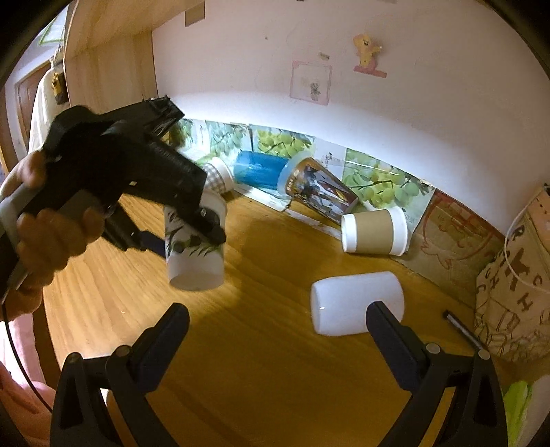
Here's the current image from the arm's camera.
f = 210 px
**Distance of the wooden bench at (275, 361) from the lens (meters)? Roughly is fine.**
Approximately 0.19 meters.

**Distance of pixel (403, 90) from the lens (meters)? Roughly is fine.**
Approximately 0.19 meters.

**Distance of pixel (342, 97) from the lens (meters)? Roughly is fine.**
Approximately 0.26 meters.

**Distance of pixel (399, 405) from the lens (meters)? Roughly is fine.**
Approximately 0.15 meters.

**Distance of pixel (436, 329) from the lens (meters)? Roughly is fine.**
Approximately 0.21 meters.

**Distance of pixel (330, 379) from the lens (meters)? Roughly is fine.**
Approximately 0.18 meters.

